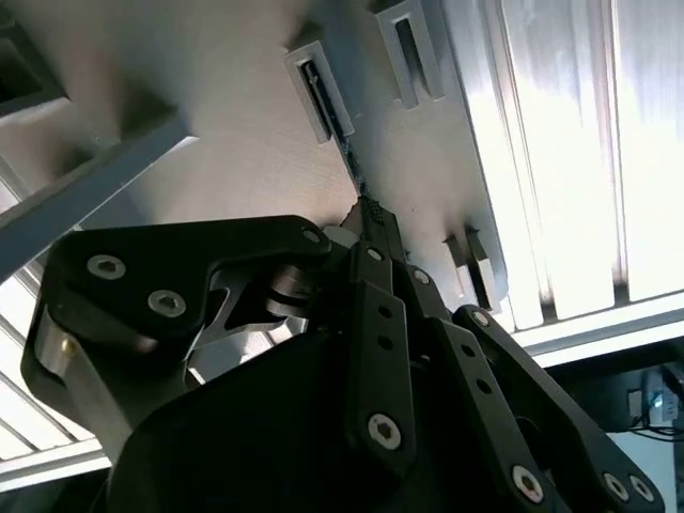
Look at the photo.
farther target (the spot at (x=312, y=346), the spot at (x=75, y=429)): The spot at (x=75, y=429)
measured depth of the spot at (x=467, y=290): 20 centimeters
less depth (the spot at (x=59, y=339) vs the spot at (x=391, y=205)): The spot at (x=59, y=339)
